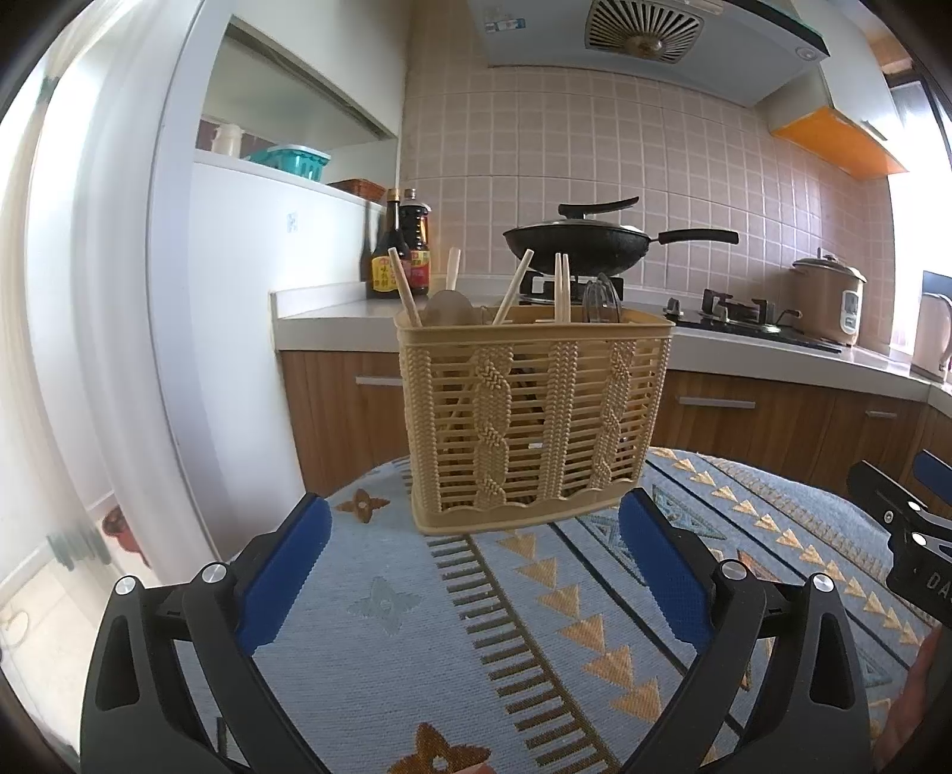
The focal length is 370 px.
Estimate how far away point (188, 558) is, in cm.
33.0
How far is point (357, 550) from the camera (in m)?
0.224
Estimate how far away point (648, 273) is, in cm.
93.4
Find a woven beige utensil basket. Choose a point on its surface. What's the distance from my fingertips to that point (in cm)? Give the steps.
Where the fingertips would meet: at (475, 490), depth ≈ 13.1 cm
Woven beige utensil basket: at (530, 420), depth ≈ 22.1 cm
Ahead = object depth − fingertip depth = 22.1 − 13.1 = 9.0 cm
Right of the fingertips ≈ 3.3 cm
Down from the fingertips ≈ -1.9 cm
Distance = √(ahead² + right² + down²) = √(9.0² + 3.3² + (-1.9)²) = 9.8 cm
